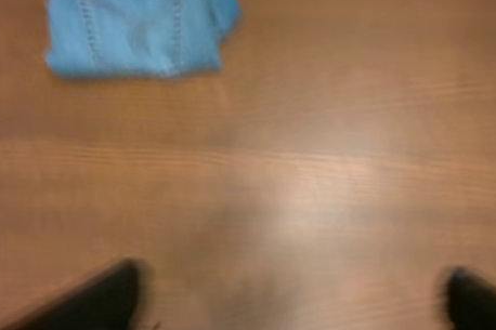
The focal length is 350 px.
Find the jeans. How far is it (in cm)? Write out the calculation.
Pixel: (144, 11)
Edges: (49, 17), (237, 17)
Size in the image = 237 - 49 = 188 px
Real size: about 22.9 cm
Depth = focal length * real size / size in the image = 350 * 22.9 / 188 = 42.6 cm
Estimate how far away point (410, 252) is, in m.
0.457
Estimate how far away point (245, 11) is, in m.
0.511
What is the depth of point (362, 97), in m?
0.497
